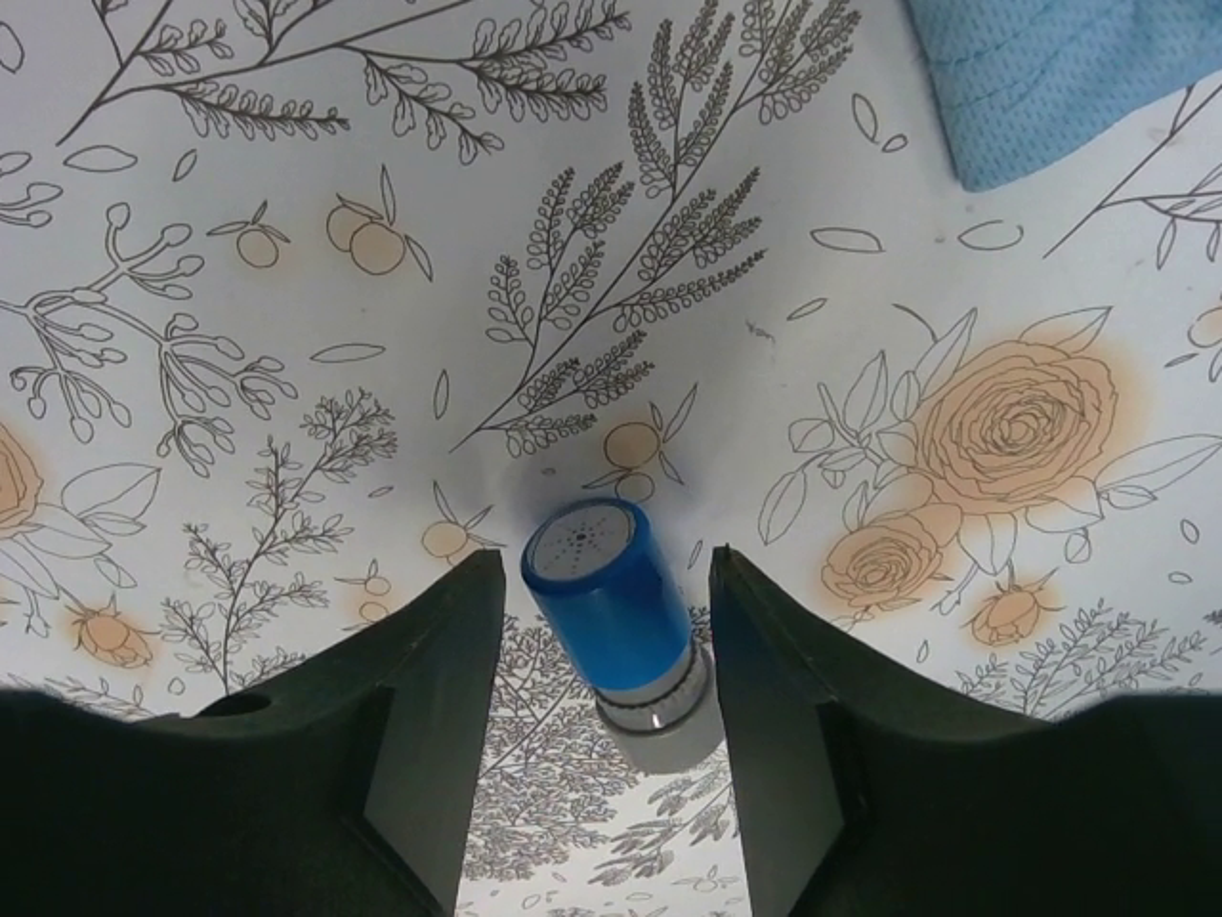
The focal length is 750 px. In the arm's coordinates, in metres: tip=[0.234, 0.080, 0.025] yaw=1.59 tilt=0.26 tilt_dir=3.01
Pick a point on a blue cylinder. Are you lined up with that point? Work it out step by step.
Blue cylinder: pixel (596, 574)
Going straight down, the gripper lands at: (604, 563)
Error right in the picture ≈ -0.001 m
Error up in the picture ≈ 0.005 m
Picture right, in the arm's axes = (cos(yaw), sin(yaw)) = (cos(1.59), sin(1.59)) = (-0.019, 1.000)
Picture up, in the arm's axes = (-sin(yaw), cos(yaw)) = (-1.000, -0.019)
Move = error right × picture right + error up × picture up = -0.001 × (-0.019, 1.000) + 0.005 × (-1.000, -0.019) = (-0.005, -0.001) m
Goal = tip + move = (0.234, 0.080) + (-0.005, -0.001) = (0.229, 0.079) m
Length of the move = √((-0.005)² + (-0.001)²) = 0.005 m
Lined up (within 0.02 m)? 0.005 < 0.02, so yes
